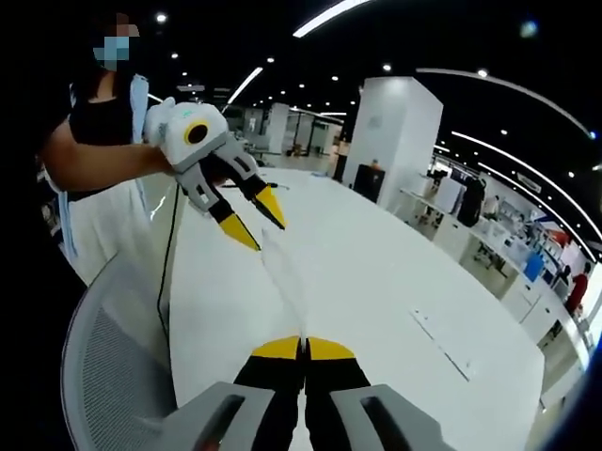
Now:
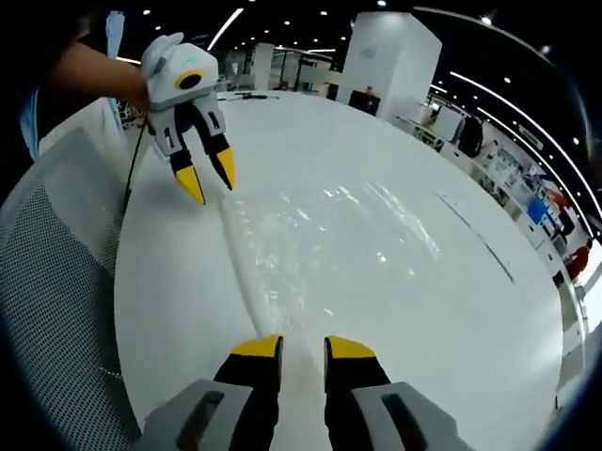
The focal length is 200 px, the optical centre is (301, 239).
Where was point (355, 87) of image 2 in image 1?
[361, 161]
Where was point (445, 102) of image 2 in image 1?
[448, 161]
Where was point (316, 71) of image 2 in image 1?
[328, 135]
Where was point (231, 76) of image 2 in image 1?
[248, 134]
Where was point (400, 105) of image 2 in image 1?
[403, 177]
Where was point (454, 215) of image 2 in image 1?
[420, 328]
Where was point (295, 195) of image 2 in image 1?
[289, 332]
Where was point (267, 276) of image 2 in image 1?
hidden
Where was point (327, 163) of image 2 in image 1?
[318, 293]
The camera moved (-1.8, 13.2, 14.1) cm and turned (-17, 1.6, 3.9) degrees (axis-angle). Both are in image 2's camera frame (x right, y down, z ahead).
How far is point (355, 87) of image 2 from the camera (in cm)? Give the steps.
Match in image 1: (361, 161)
Lens distortion: too large to triangulate
Estimated depth ≈ 203.2 cm
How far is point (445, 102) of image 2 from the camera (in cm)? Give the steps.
Match in image 1: (448, 161)
Lens distortion: too large to triangulate
Estimated depth ≈ 323.4 cm
